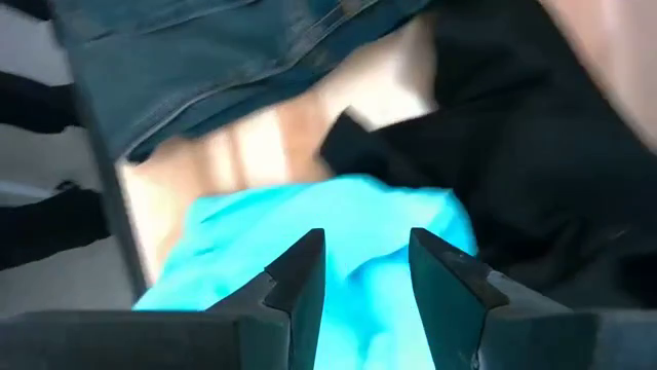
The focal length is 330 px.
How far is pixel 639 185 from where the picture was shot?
7.26 inches

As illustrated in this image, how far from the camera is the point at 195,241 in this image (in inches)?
9.58

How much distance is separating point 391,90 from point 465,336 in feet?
0.731

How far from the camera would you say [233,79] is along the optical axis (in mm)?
228

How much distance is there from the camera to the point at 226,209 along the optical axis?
25.3cm

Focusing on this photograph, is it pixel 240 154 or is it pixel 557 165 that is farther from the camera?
pixel 240 154

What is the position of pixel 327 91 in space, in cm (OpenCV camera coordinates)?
(-0.3, -7.6, 26.5)

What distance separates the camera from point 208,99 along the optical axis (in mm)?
232

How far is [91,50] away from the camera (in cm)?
23.8

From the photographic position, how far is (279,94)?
257 mm

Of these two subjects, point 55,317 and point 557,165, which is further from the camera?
point 557,165

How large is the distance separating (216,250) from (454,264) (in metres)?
0.183

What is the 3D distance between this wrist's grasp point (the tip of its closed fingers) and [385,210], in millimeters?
98

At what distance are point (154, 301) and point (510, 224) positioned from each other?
0.779ft

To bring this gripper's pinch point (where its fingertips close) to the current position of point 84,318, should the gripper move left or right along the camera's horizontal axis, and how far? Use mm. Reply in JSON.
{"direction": "left", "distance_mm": 37}

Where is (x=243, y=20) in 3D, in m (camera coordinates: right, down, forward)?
(-0.059, -0.112, 0.221)

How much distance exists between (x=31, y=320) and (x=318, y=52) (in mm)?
220

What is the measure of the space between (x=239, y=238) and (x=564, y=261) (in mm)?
187

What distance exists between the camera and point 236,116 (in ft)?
0.856

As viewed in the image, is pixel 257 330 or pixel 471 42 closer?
pixel 257 330

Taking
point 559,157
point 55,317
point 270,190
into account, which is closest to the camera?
point 55,317

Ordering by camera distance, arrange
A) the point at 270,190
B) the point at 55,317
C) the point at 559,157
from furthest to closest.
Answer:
the point at 270,190 → the point at 559,157 → the point at 55,317

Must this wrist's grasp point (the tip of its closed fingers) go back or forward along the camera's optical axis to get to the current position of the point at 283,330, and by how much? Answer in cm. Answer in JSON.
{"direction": "back", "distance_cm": 5.4}

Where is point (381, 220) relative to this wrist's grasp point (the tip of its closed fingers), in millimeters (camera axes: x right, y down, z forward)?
(20, 2, 94)

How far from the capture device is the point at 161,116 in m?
0.232

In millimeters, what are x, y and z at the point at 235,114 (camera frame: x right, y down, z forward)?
(-76, -56, 258)

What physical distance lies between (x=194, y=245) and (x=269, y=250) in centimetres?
7.2
